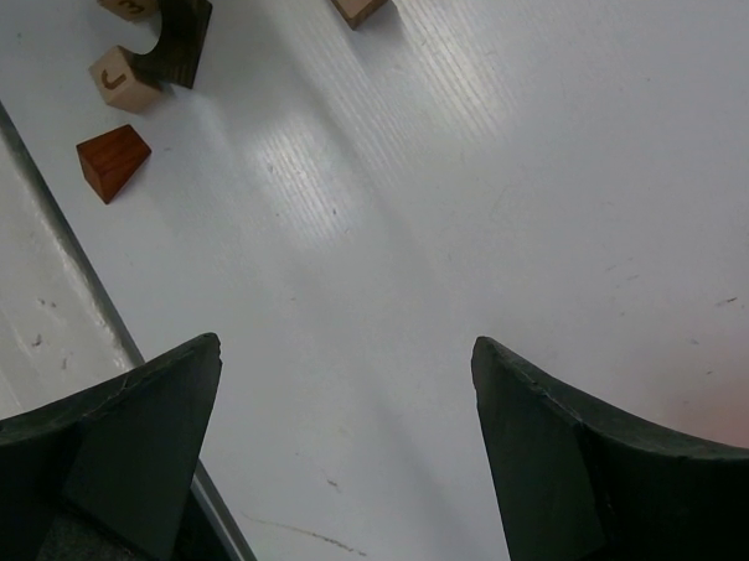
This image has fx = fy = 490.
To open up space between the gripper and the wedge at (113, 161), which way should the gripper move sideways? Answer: right
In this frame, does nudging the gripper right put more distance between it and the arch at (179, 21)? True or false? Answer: true
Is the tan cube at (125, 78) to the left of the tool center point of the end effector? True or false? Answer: true
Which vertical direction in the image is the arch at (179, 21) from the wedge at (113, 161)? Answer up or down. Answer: up
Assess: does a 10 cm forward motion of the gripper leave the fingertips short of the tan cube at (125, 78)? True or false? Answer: true
